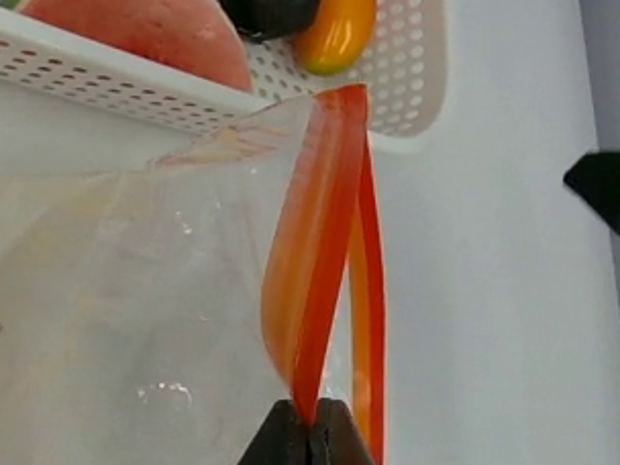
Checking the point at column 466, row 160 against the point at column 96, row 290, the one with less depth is the point at column 96, row 290.
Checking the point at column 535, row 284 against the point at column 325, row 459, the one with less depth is the point at column 325, row 459.
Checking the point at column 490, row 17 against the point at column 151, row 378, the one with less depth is the point at column 151, row 378.
